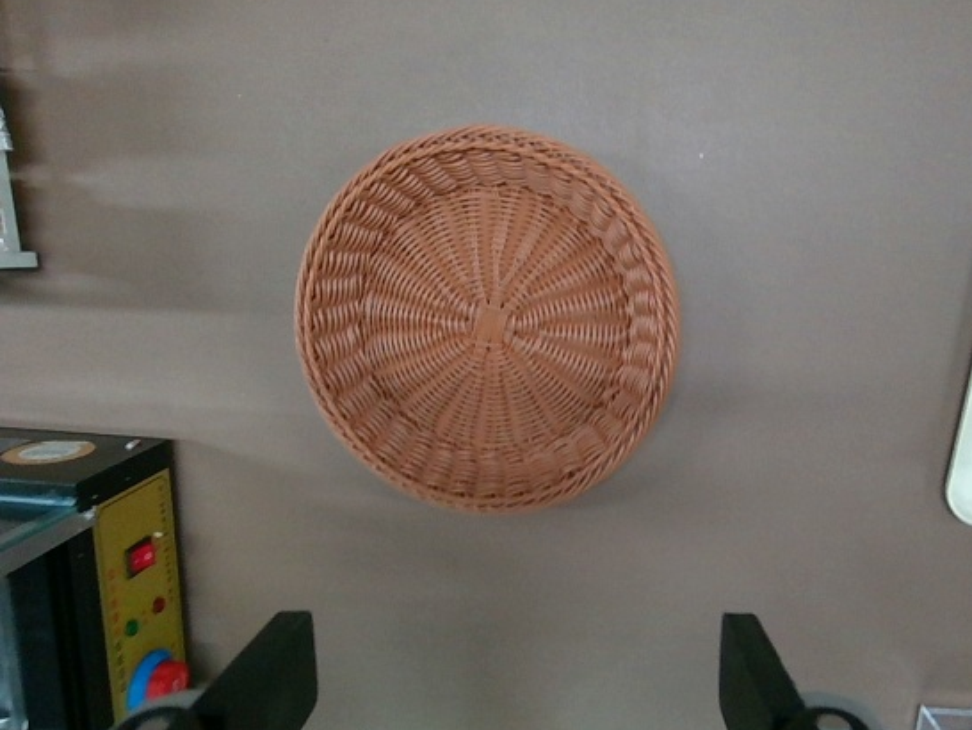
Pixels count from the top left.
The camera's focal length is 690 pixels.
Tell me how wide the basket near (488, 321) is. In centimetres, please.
28.8 centimetres
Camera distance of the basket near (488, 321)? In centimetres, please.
55.9 centimetres
